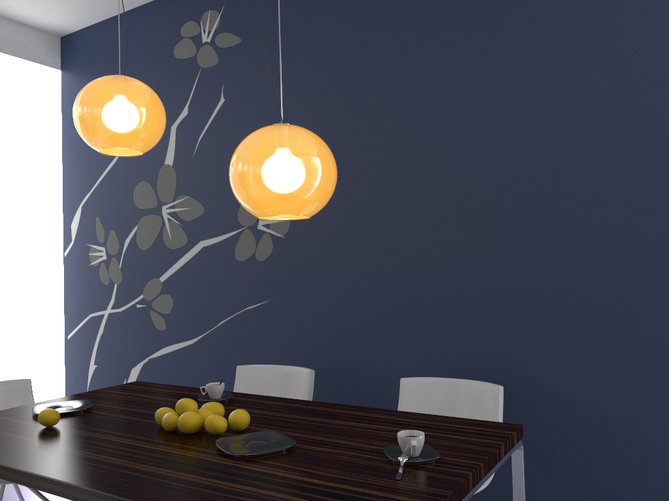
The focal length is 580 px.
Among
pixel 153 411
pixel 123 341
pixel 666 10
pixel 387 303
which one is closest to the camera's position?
pixel 153 411

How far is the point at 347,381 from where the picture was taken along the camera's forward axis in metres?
3.55

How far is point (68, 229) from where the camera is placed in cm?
506

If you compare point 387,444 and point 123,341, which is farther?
point 123,341

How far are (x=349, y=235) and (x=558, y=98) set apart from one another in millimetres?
1391

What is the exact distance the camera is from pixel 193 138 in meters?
4.27

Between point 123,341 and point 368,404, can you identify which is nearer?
point 368,404

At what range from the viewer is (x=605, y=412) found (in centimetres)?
278

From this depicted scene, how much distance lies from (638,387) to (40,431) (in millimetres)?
2574

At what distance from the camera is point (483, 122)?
10.2ft

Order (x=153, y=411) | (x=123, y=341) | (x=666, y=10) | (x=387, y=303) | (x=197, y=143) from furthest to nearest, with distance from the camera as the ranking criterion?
1. (x=123, y=341)
2. (x=197, y=143)
3. (x=387, y=303)
4. (x=666, y=10)
5. (x=153, y=411)

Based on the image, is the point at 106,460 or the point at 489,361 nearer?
the point at 106,460

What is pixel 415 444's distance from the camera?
1.66m

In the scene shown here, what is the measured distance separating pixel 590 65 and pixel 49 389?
5025mm

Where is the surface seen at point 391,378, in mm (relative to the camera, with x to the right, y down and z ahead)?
(331, 752, 3392)

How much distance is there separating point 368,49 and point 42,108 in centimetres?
340

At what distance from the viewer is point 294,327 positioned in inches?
148

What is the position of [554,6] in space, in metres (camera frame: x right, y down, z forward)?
(1.12, -1.24, 2.94)

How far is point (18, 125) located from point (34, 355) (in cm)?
205

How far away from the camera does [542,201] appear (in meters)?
2.95

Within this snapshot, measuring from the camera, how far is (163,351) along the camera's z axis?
4411mm

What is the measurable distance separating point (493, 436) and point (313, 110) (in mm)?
2436

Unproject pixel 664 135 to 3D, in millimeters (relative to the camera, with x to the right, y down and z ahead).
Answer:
(1522, -531, 2670)
